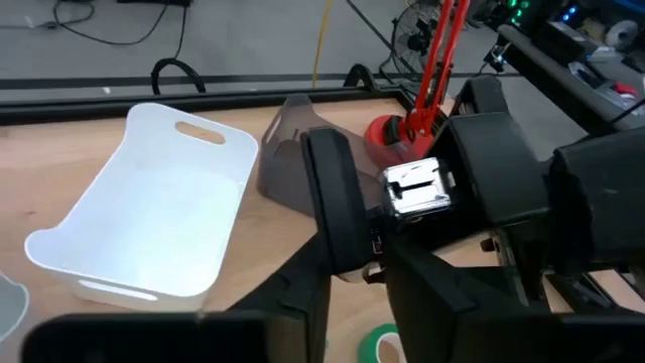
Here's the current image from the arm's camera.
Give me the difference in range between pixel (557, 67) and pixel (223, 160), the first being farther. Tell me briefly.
I'd say 37.4 centimeters.
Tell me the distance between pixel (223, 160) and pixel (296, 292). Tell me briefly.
My estimate is 35.8 centimeters.
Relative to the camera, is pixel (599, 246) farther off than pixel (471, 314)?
Yes.
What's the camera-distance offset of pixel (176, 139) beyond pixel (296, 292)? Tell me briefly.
The gap is 31.5 centimeters.
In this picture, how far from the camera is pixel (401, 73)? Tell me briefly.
Close to 271.6 centimeters.
